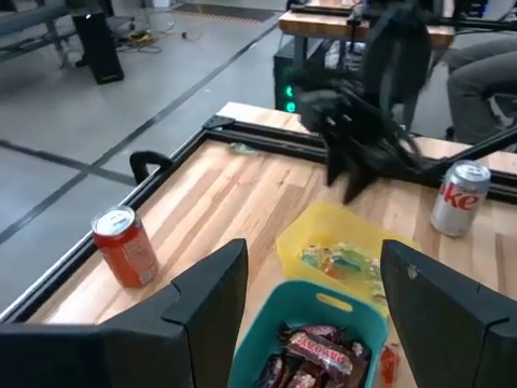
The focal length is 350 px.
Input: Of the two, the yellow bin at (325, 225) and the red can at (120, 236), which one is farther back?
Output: the yellow bin
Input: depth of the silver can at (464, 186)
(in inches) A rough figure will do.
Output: 21 in
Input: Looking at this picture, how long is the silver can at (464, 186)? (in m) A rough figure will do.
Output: 0.13 m
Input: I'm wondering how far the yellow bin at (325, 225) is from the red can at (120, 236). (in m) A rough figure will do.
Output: 0.31 m
